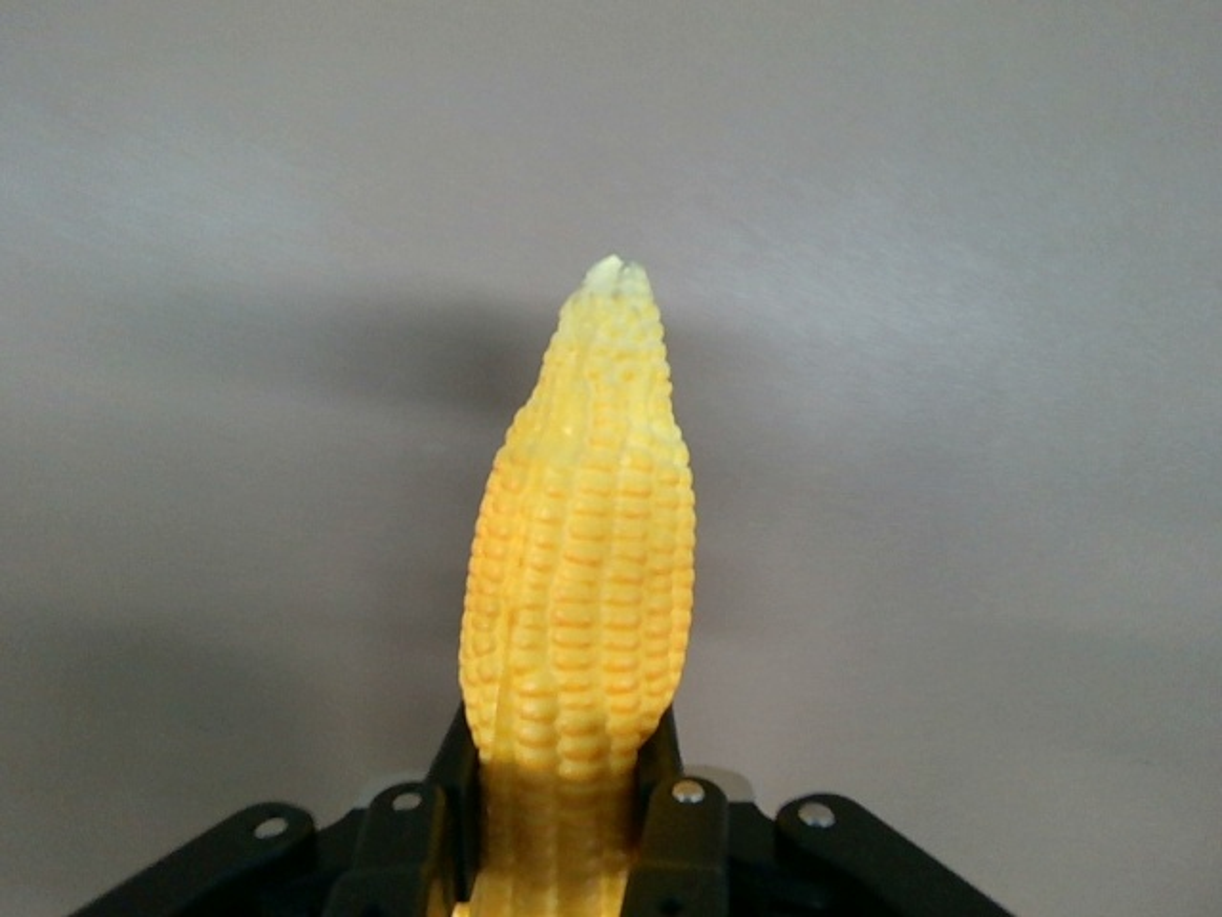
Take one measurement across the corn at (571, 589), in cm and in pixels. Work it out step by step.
Actual size ≈ 4.1 cm
Edges: (469, 577), (689, 603)
Apparent size = √((689 - 469)² + (603 - 577)²) = 222 px
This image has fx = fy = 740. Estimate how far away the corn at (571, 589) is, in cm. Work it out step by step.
Distance = focal length × actual size / apparent size = 740 × 4.1 / 222 = 13.7 cm
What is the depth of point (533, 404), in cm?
14.1
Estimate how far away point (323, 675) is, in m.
0.292
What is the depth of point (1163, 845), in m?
0.264
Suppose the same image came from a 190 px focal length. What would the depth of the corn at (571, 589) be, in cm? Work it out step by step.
Distance = focal length × actual size / apparent size = 190 × 4.1 / 222 = 3.5 cm
